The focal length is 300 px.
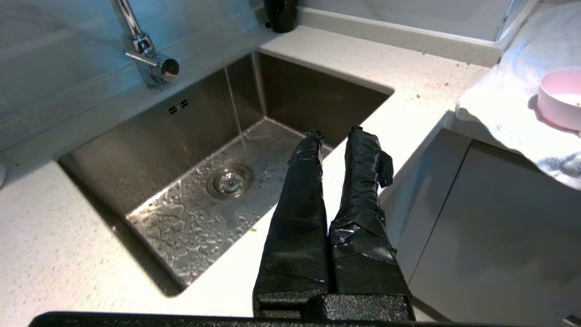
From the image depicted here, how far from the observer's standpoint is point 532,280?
2.020 ft

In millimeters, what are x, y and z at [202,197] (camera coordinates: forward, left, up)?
(706, 214, -71)

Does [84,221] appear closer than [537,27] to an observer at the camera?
Yes

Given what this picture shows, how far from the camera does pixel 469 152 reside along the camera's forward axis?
1.762 feet

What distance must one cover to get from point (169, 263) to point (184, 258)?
0.031m

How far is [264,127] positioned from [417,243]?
53.2cm

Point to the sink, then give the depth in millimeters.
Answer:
[190,150], 743 millimeters

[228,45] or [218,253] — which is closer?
[218,253]

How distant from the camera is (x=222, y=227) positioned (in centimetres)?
64.4

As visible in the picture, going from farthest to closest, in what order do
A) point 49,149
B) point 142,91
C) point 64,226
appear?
1. point 142,91
2. point 49,149
3. point 64,226

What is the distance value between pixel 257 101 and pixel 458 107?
529mm

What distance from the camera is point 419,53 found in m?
0.639

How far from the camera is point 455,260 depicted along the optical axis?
2.415 feet

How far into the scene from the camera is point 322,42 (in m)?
0.730

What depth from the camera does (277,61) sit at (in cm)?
73.6

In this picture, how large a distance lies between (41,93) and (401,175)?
26.54 inches

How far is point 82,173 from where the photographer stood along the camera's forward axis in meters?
0.569

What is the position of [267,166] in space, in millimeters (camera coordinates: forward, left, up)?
(761, 64, 3)
